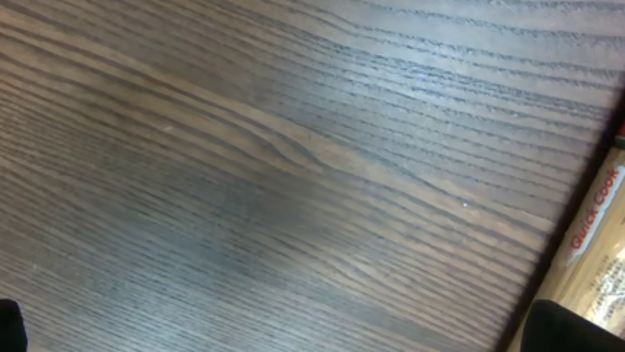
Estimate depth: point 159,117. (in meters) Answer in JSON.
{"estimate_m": 0.217}
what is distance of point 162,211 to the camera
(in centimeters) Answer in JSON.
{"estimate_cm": 22.7}
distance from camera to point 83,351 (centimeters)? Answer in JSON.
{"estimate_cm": 24.3}
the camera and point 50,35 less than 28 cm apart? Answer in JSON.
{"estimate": true}
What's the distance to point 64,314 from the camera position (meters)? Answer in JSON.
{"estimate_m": 0.238}
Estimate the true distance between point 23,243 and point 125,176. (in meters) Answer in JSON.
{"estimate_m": 0.066}
